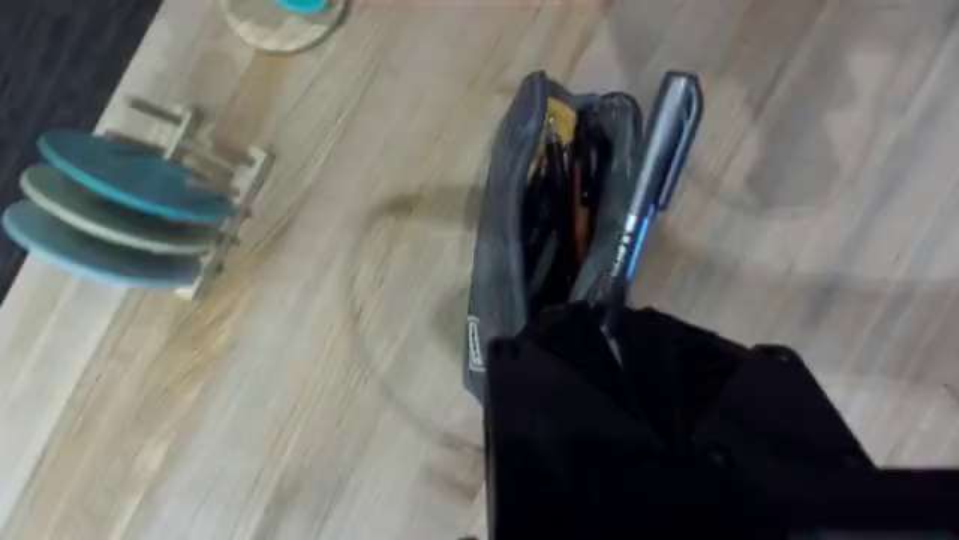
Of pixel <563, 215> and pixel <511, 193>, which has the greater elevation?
pixel <511, 193>

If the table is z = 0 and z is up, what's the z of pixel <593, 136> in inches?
1.6 inches

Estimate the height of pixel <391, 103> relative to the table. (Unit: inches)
0.0 inches

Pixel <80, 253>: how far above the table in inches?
4.4 inches

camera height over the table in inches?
16.4 inches

